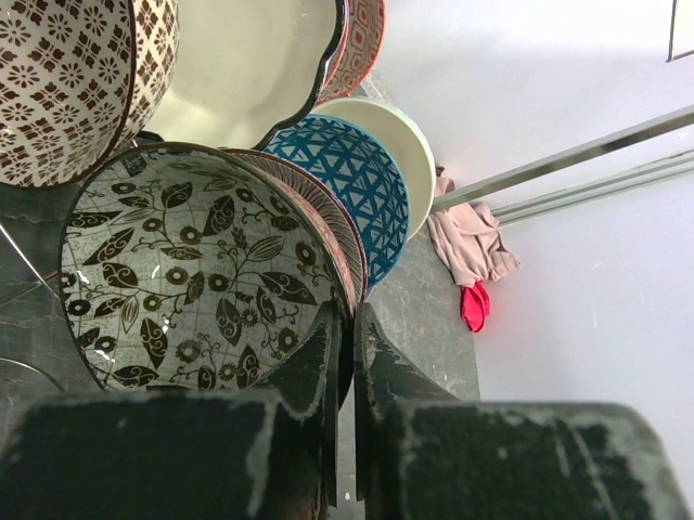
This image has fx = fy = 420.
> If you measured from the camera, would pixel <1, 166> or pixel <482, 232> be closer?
pixel <1, 166>
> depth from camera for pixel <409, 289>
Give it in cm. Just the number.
54.6
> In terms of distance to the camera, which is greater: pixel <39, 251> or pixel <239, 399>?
pixel <39, 251>
